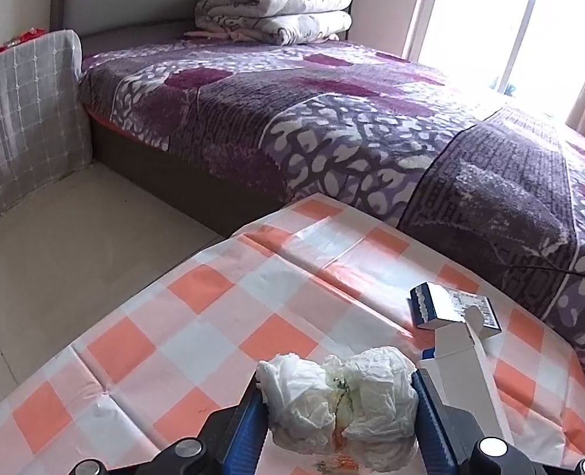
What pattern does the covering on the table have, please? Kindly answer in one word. Checked
What distance separates the orange-and-white checked tablecloth near <130, 384> from the camera? [mm] No need to be exact. Reply in plain English. The distance between the lens and the orange-and-white checked tablecloth near <130, 384> is 278 mm.
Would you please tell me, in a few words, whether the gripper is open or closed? Partly closed, around an item
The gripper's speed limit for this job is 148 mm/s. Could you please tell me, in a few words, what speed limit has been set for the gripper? 148 mm/s
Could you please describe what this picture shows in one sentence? A gripper holds a crumpled white item above a covered table with small boxes on it, with a bed in the background.
